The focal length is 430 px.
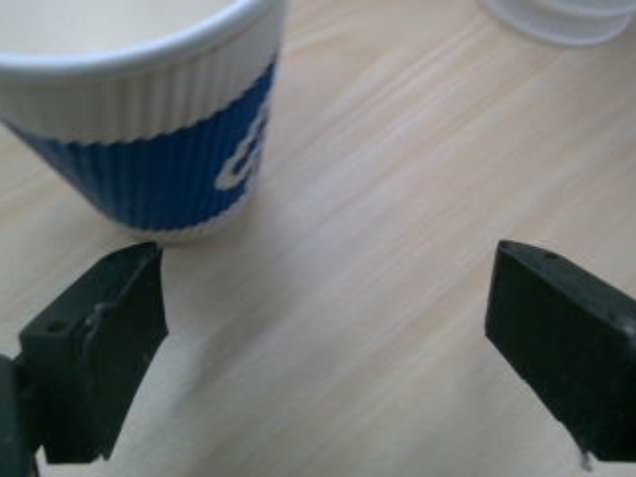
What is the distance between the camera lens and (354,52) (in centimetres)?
19.4

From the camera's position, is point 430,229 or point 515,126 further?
point 515,126

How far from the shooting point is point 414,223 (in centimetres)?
16.2

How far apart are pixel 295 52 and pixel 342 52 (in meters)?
0.021

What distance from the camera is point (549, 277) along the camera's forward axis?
7.1 cm

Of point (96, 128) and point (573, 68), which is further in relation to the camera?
point (573, 68)

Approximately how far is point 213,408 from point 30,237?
0.087 meters

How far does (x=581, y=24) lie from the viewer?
199 mm

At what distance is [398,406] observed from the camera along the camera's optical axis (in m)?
0.135

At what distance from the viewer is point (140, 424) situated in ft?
0.406

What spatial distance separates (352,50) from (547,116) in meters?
0.088

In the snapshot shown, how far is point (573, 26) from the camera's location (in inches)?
7.88

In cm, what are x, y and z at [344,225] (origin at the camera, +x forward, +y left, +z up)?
(15.8, -0.9, 0.5)

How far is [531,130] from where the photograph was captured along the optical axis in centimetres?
18.7

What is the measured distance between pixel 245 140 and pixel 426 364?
91mm

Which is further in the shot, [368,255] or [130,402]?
[368,255]

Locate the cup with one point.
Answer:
[140, 120]

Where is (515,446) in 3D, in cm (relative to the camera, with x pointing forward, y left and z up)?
(13.5, -6.0, -6.3)
